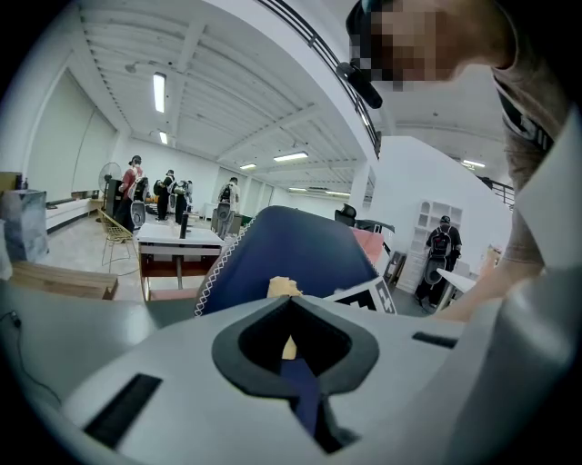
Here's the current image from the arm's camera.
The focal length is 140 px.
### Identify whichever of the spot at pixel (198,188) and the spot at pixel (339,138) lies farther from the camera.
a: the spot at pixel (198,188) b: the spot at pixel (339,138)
a: the spot at pixel (198,188)

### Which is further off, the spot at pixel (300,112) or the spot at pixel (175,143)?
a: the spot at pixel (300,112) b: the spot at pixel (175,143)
b: the spot at pixel (175,143)

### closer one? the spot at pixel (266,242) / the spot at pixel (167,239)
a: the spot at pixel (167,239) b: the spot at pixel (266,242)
b: the spot at pixel (266,242)

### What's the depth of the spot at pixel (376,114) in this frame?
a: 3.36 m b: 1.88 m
a: 3.36 m

